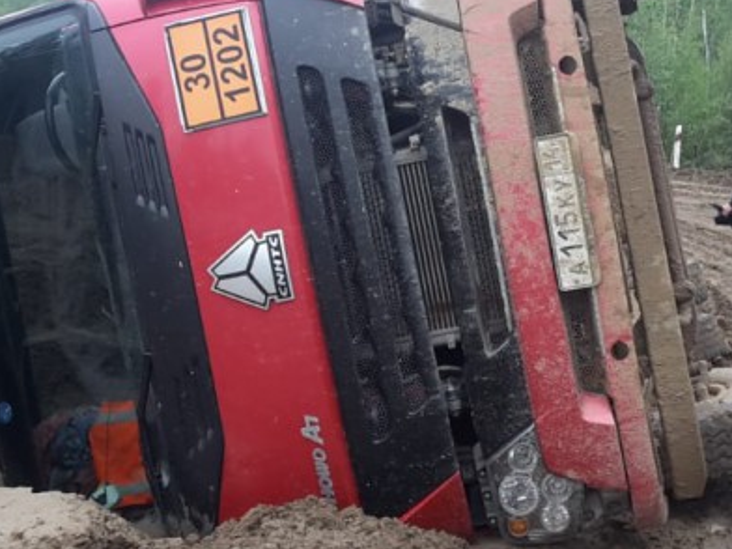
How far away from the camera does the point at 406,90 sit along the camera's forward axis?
352cm

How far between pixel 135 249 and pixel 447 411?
3.40 ft

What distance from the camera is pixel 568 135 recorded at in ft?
11.1

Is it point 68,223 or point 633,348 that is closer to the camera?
point 633,348

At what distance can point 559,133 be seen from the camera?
11.1 ft

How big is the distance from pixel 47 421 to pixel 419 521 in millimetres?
1523

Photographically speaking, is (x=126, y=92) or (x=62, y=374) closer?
(x=126, y=92)

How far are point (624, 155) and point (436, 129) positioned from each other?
54 centimetres

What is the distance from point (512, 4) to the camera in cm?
340

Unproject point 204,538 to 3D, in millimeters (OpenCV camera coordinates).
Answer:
(-460, 753, 3586)

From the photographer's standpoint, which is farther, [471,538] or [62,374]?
[62,374]

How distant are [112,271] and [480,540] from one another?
1380mm

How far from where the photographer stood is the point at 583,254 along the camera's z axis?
3.37m

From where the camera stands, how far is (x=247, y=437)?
3.59 m

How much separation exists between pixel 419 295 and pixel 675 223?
104 centimetres

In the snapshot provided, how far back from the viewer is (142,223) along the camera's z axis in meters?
3.64

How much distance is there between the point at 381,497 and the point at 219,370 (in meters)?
0.59

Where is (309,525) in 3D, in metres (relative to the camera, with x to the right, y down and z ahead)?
(-0.15, 0.68, 3.40)

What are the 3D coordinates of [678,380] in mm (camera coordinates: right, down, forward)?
(885, 298, 3473)

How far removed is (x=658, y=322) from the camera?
3467mm

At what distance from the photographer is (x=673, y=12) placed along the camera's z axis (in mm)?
30044
